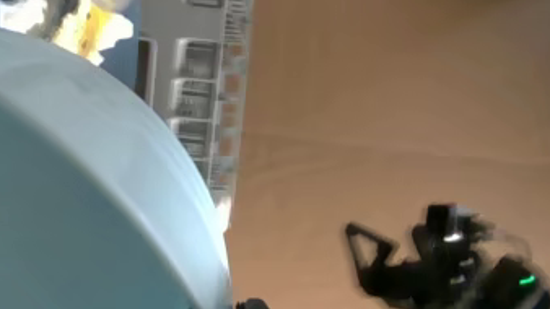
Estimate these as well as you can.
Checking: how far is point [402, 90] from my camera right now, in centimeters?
~107.5 centimeters

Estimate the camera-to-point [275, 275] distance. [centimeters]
~110.2 centimeters

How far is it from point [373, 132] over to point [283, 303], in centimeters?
~39.3 centimeters

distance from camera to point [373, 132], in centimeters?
~108.1 centimeters

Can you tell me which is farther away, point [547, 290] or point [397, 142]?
point [397, 142]

